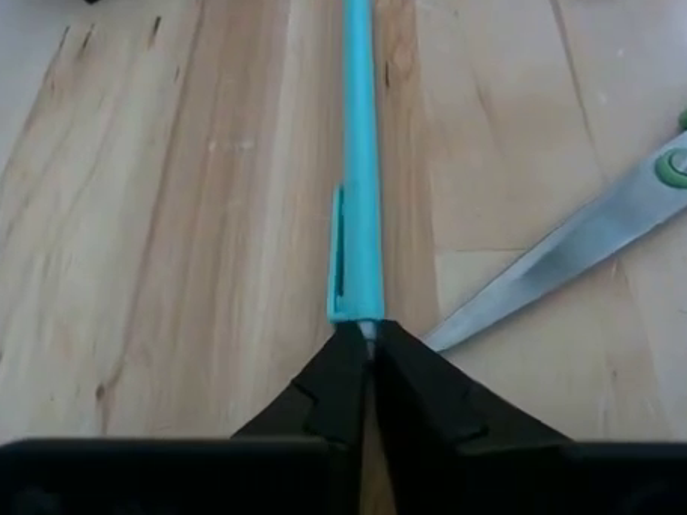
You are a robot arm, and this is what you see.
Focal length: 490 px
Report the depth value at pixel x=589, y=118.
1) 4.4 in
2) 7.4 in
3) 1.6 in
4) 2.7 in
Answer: 1
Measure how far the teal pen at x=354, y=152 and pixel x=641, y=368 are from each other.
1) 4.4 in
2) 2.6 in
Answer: 2
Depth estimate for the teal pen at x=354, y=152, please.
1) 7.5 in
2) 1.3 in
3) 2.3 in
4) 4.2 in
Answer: 4
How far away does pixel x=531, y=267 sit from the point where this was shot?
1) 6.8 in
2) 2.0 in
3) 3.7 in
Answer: 3
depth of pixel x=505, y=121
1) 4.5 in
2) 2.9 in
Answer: 1
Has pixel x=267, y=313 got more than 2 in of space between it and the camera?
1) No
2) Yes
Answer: 2
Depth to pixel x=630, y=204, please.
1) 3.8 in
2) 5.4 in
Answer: 1
